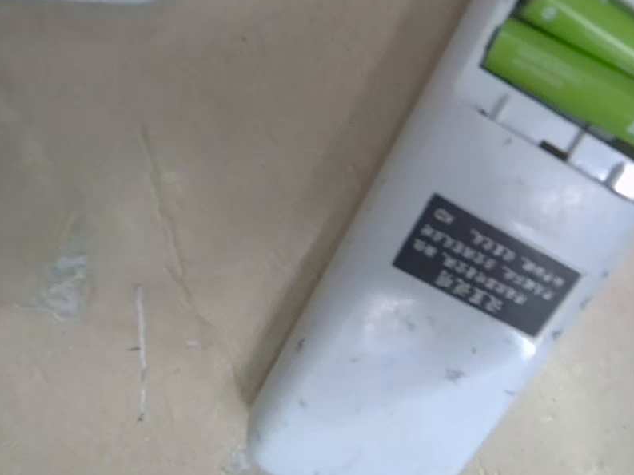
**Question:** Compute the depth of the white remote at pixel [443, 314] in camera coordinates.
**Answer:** 12.0 cm

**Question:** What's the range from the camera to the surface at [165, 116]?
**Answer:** 11.9 cm

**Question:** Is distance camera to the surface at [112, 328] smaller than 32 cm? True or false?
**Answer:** true

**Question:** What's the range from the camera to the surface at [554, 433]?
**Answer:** 15.2 cm

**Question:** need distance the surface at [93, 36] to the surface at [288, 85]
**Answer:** 4.1 cm

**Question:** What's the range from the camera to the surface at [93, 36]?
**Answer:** 11.3 cm

